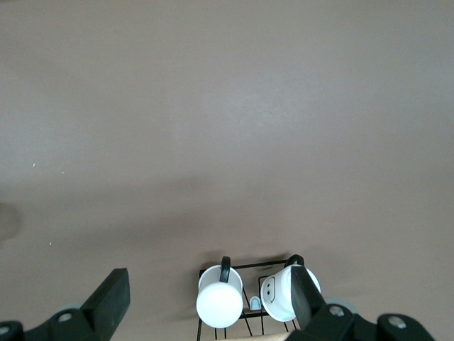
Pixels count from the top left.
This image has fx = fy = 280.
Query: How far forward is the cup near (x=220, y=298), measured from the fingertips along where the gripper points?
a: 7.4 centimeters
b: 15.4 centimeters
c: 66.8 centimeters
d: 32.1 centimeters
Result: d: 32.1 centimeters
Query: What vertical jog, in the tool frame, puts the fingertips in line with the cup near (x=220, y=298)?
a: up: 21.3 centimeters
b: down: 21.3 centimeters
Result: b: down: 21.3 centimeters
